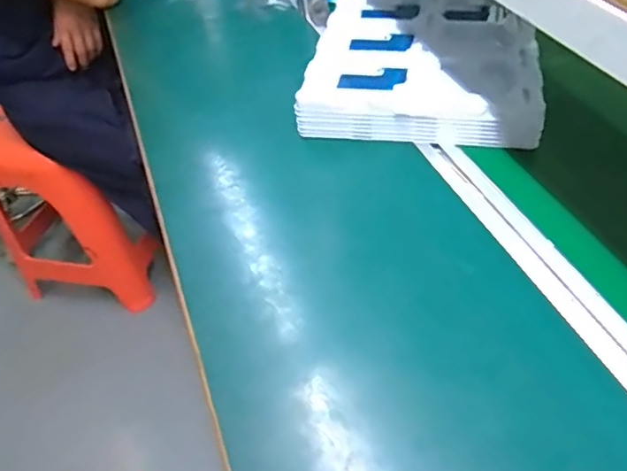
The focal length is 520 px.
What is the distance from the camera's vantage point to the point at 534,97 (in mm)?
559

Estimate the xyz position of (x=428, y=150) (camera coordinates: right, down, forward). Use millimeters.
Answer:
(135, -97, 600)

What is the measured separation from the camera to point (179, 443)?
4.872 ft

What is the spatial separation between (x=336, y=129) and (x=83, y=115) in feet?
2.18

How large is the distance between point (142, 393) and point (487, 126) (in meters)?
1.32

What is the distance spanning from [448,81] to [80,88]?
0.76 meters

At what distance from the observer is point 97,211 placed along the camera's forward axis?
1227 millimetres

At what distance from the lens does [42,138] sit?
112.0 cm

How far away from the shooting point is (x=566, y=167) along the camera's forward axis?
572mm

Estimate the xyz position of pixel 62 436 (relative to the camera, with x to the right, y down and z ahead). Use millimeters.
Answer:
(-734, 595, 1574)

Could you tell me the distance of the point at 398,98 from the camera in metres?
0.59

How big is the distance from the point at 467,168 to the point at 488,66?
143 mm

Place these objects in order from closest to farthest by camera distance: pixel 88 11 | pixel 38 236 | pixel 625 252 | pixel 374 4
pixel 625 252 → pixel 374 4 → pixel 88 11 → pixel 38 236

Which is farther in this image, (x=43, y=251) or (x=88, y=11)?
(x=43, y=251)

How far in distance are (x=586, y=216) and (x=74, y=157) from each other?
0.96 m

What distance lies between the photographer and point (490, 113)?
56.1cm

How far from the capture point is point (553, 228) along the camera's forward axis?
584 mm

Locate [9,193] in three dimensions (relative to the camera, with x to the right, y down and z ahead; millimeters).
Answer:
(-853, -113, 1578)

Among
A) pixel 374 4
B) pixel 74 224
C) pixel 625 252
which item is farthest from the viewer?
pixel 74 224

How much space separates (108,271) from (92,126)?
15.40 inches

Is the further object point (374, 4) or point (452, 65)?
point (374, 4)

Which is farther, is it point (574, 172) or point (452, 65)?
point (452, 65)

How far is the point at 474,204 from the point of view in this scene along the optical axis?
0.55 m
